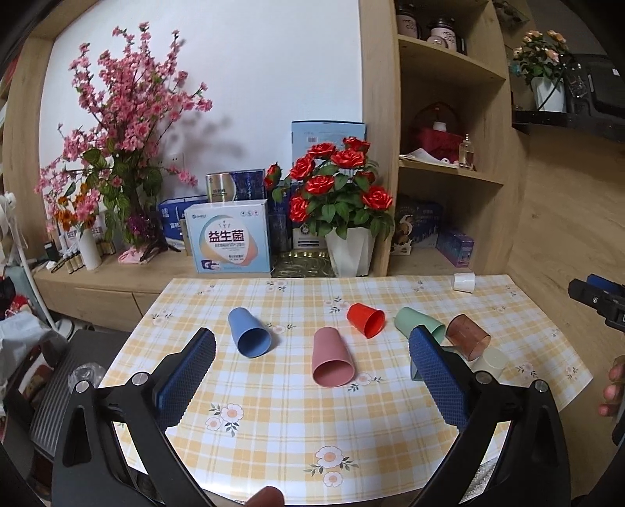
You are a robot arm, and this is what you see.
Is the red cup at (367, 319) too wide to fit between gripper fingers that open to 0.09 meters? Reply YES or NO.
NO.
With the green cup at (406, 319) as the goal, is the required motion of the blue cup at (252, 340) to the left or to the right in the image?
Right.
Horizontal position check: is the red cup at (367, 319) right or left of the blue cup at (252, 340) in the image?
Right.
